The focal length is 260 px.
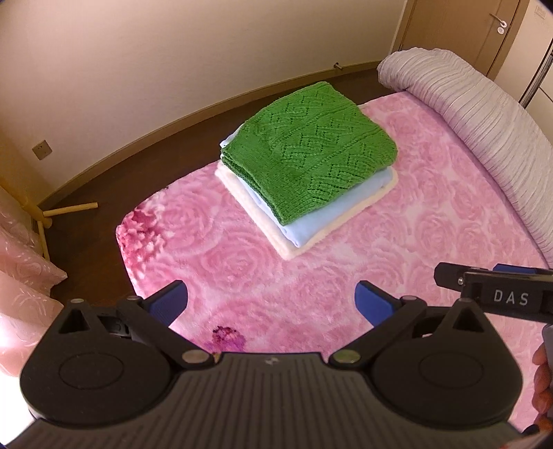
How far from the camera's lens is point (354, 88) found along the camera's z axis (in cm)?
158.8

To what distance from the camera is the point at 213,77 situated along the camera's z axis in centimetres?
114.9

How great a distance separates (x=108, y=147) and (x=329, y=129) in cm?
116.7

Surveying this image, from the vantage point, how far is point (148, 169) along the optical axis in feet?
3.90

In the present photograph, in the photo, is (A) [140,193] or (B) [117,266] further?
(A) [140,193]

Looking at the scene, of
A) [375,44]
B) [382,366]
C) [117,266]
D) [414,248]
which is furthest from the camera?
[375,44]

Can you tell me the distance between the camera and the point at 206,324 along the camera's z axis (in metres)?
0.37

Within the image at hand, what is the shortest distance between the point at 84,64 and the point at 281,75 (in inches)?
43.63

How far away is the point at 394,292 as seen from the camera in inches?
16.47

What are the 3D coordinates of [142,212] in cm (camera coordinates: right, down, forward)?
(-24.2, -1.6, 44.4)

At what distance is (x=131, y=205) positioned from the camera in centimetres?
109.4

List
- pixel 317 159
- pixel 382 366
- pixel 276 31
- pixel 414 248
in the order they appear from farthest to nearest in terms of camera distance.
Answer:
pixel 276 31 > pixel 414 248 > pixel 317 159 > pixel 382 366

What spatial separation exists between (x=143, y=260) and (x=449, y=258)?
60.8 centimetres

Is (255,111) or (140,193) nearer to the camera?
(140,193)

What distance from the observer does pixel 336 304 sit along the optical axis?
399mm

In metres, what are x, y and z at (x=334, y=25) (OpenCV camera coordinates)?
(0.383, -1.201, 1.223)

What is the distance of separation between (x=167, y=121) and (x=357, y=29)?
4.526ft

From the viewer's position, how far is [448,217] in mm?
506

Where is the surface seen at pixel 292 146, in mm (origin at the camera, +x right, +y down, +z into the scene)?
(32, -112, 376)

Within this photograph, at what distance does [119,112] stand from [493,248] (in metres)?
1.49

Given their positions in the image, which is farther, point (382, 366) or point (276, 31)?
point (276, 31)

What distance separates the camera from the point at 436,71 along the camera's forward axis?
616mm

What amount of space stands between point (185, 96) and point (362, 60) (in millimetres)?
1394
